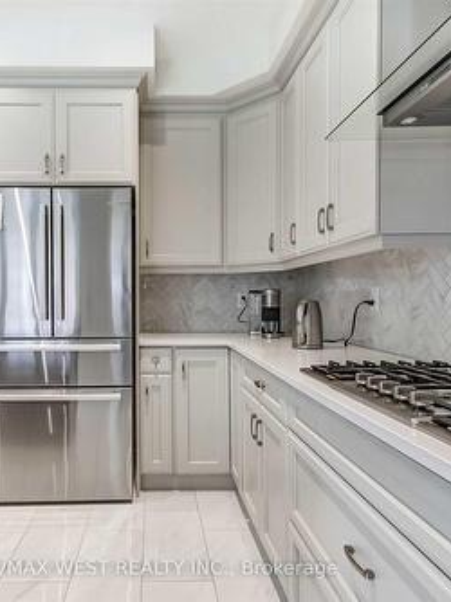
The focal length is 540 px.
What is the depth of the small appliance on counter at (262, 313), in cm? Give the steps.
Edge pixels: (265, 288), (265, 337)
Physical size ≈ 30.8 cm
Size in pixels = 337 - 288 = 49 px
Depth = focal length * physical size / size in pixels = 540 * 30.8 / 49 = 339.4 cm
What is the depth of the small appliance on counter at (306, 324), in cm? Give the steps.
Edge pixels: (308, 299), (308, 349)
Physical size ≈ 25.1 cm
Size in pixels = 349 - 299 = 50 px
Depth = focal length * physical size / size in pixels = 540 * 25.1 / 50 = 271.1 cm
